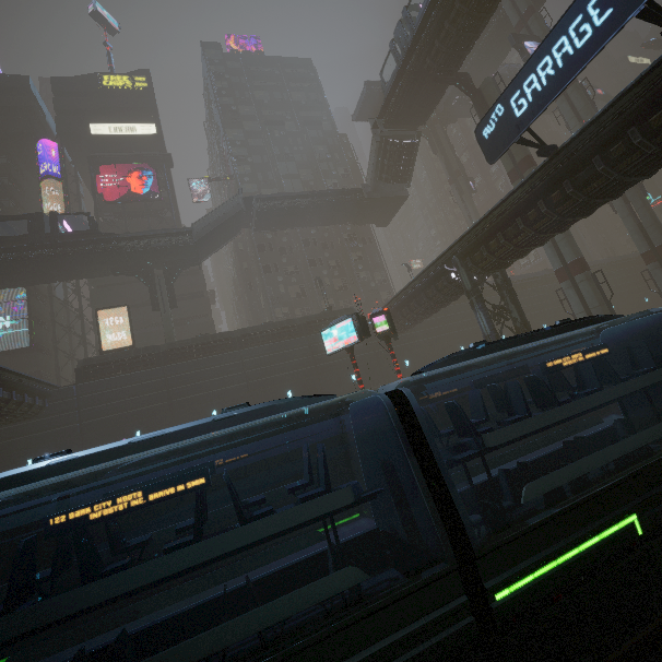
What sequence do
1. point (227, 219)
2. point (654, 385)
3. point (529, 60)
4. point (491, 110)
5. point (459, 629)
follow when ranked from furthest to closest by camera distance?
point (227, 219) → point (491, 110) → point (529, 60) → point (654, 385) → point (459, 629)

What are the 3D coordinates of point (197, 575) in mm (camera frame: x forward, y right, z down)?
(9775, -3708, 6735)

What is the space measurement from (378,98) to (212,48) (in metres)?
27.8

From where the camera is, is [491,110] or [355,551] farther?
[491,110]

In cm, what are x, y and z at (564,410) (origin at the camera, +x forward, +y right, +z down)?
(683, 451, 152)

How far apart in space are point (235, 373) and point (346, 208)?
896 inches

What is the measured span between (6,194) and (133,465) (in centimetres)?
4632

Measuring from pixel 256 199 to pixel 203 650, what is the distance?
3565 cm

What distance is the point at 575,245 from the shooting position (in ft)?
82.9

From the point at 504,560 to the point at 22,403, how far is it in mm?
27073

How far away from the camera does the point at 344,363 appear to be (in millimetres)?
31777

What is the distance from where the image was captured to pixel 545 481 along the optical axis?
6.23 m

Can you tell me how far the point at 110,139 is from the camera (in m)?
44.0

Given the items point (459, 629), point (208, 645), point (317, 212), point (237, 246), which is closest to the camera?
point (208, 645)

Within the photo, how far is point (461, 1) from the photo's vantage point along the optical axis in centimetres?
2354

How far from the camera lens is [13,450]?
2355cm

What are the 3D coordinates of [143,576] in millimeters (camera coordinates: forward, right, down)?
(4358, -2315, 3019)

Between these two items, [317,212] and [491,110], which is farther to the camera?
[317,212]

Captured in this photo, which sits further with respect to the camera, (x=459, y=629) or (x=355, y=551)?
(x=355, y=551)

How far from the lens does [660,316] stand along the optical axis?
9.07 metres

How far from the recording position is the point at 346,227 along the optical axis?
48.2 meters

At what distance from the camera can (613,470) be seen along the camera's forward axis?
8.86 m

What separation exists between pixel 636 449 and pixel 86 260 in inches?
1463
